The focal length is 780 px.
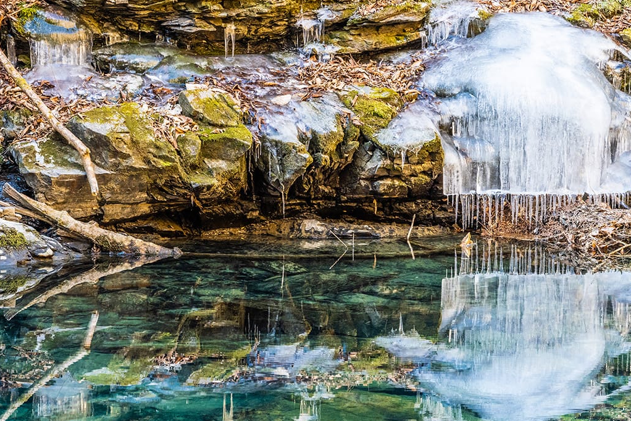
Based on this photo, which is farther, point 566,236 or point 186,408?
point 566,236

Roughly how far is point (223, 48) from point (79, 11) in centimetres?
173

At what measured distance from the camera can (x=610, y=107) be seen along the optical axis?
30.6ft

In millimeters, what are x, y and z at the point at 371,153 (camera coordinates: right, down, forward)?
(621, -623, 8620)

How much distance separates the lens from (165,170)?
7.97 metres

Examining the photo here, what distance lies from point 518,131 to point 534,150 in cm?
30

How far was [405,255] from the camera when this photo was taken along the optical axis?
27.1ft

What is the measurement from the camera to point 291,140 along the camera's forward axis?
8377 millimetres

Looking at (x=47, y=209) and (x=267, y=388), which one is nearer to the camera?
(x=267, y=388)

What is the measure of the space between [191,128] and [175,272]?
174cm

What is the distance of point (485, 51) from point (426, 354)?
589 centimetres

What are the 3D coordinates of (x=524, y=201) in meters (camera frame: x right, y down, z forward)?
(2.48, -0.10, 9.27)

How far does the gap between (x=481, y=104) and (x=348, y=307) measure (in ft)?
13.3

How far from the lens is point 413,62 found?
9.87m

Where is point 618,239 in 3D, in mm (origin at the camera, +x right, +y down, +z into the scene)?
(3361, 328, 8663)

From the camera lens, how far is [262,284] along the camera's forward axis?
6.86 meters

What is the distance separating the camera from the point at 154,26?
375 inches

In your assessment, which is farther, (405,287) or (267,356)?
(405,287)

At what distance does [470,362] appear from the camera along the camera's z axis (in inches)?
184

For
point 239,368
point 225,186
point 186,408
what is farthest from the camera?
point 225,186

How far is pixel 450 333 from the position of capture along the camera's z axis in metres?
5.38

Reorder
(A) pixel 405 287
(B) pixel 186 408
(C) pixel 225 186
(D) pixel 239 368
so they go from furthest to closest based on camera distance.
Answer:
1. (C) pixel 225 186
2. (A) pixel 405 287
3. (D) pixel 239 368
4. (B) pixel 186 408

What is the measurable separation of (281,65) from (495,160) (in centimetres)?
283
